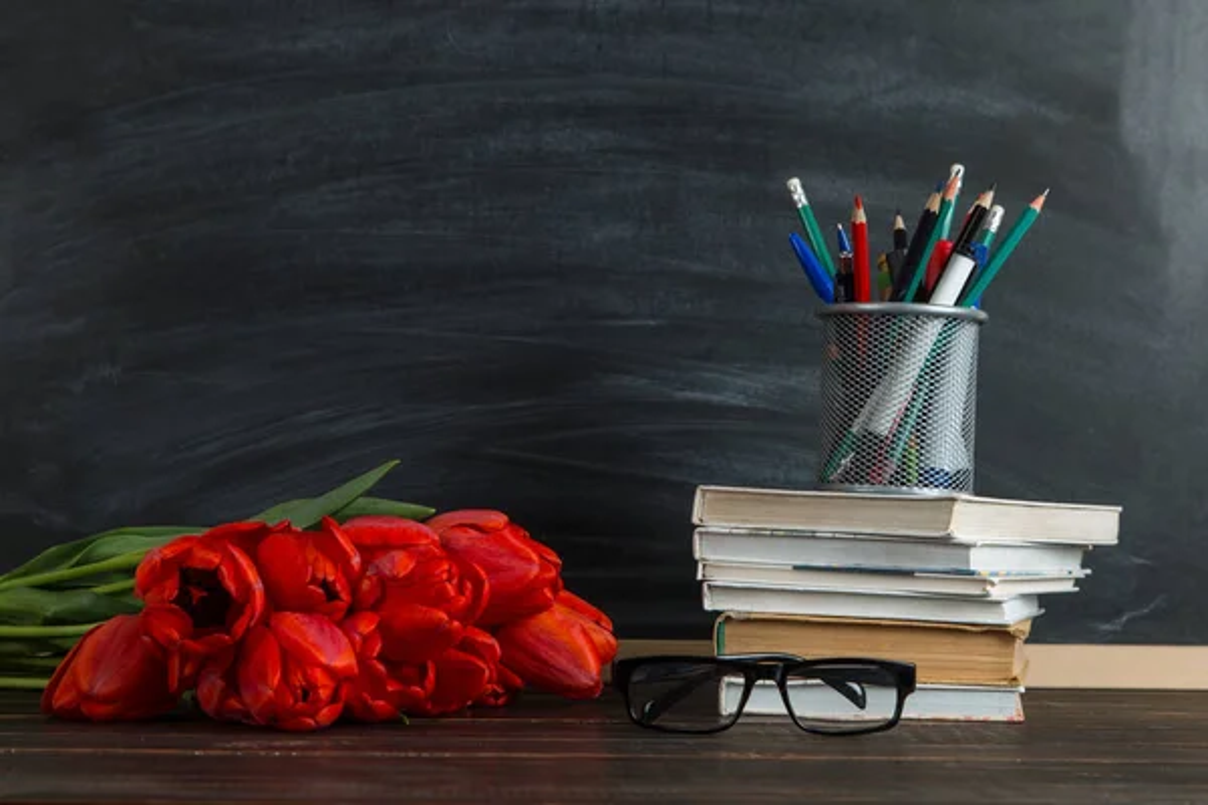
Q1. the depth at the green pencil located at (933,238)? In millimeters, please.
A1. I'd estimate 1199 millimeters.

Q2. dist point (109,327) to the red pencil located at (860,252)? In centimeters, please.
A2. Roughly 44.4 centimeters.

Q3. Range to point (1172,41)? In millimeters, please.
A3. Estimated at 1384 millimeters.

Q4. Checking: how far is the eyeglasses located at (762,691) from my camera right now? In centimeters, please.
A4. Roughly 113.7 centimeters from the viewpoint.

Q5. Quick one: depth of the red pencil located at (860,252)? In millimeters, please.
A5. Maybe 1208 millimeters.

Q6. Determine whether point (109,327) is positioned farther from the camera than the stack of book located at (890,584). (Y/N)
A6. Y

